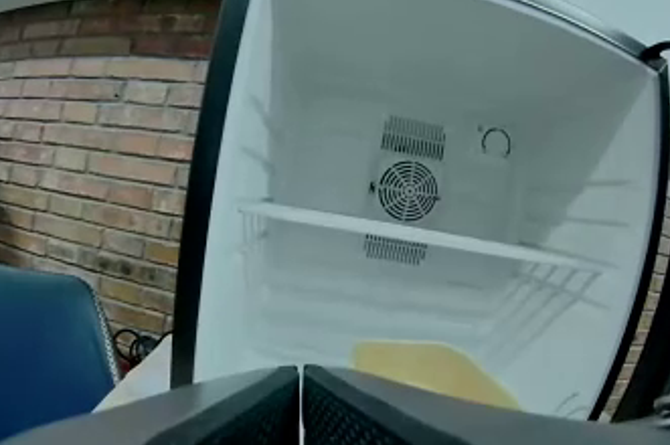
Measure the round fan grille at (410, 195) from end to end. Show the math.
Physical size ≈ 8.1 cm
Endpoints: (395, 165), (421, 217)
Size in pixels = √((421 − 395)² + (217 − 165)²) = 58 px
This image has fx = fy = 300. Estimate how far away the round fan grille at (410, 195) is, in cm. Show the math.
Depth = focal length × physical size ÷ size in pixels = 300 × 8.1 ÷ 58 = 41.9 cm
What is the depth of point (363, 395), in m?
0.081
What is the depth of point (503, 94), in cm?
33.4
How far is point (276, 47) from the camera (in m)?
0.256
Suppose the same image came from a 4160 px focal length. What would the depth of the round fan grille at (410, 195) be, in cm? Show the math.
Depth = focal length × physical size ÷ size in pixels = 4160 × 8.1 ÷ 58 = 581.0 cm
